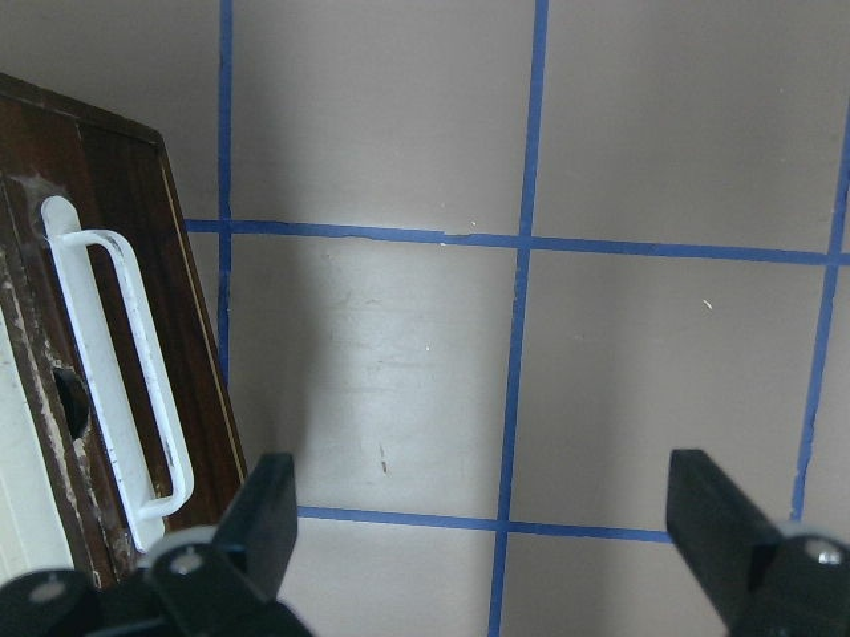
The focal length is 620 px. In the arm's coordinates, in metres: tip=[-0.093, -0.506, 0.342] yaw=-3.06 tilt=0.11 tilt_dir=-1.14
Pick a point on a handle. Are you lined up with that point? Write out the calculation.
Handle: pixel (146, 510)
Where the gripper would land: (476, 320)
Offset right in the image ≈ -0.188 m
Offset up in the image ≈ -0.088 m
Image right, in the arm's axes = (cos(yaw), sin(yaw)) = (cos(-3.06), sin(-3.06)) = (-0.997, -0.082)
Image up, in the arm's axes = (-sin(yaw), cos(yaw)) = (0.082, -0.997)
Move = offset right × image right + offset up × image up = -0.188 × (-0.997, -0.082) + (-0.088) × (0.082, -0.997) = (0.180, 0.103) m
Goal = tip + move = (-0.093, -0.506) + (0.180, 0.103) = (0.087, -0.403) m
Distance to move = √(0.180² + 0.103²) = 0.207 m
Lined up (within 0.02 m)? 0.207 ≥ 0.02, so no
